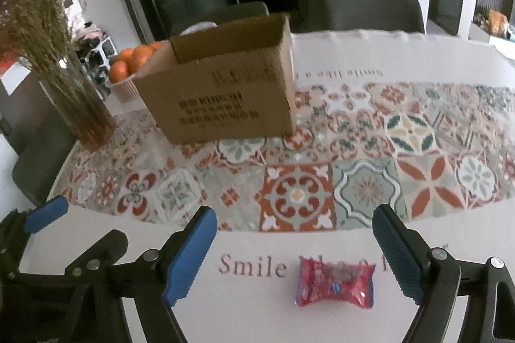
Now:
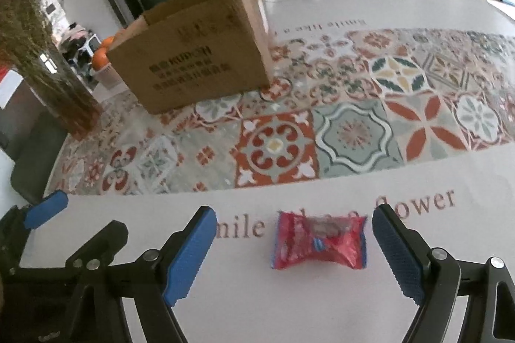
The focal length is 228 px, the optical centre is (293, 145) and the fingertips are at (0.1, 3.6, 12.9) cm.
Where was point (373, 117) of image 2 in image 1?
[386, 176]
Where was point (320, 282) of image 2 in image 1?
[334, 318]
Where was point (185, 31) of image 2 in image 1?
[219, 76]
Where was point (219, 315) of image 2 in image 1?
[242, 341]
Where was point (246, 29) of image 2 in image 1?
[279, 83]
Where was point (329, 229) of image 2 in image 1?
[344, 275]
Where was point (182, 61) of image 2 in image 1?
[212, 102]
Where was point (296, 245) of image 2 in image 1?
[316, 288]
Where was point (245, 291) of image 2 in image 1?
[267, 323]
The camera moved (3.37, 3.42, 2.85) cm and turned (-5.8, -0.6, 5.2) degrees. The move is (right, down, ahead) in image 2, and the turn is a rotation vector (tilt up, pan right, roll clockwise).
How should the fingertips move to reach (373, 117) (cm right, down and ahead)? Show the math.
Same point in image 1: (386, 176)
Lens distortion: too large to triangulate
Depth by eye ≈ 26.1 cm
Right of the camera ≈ 9.7 cm
Down from the camera ≈ -3.4 cm
Offset = (right, down, depth) - fingertips = (9.7, -3.4, 26.1) - (0.1, 3.6, 12.9) = (9.6, -7.0, 13.2) cm
Would closing now pinch that exact spot? no
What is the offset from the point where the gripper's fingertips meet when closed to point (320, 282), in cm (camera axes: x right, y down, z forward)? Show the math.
Same point in image 1: (334, 318)
Lens distortion: too large to triangulate
Depth by eye ≈ 17.2 cm
Right of the camera ≈ 2.4 cm
Down from the camera ≈ 12.0 cm
Offset = (right, down, depth) - fingertips = (2.4, 12.0, 17.2) - (0.1, 3.6, 12.9) = (2.3, 8.4, 4.3) cm
Would closing now pinch that exact spot? no
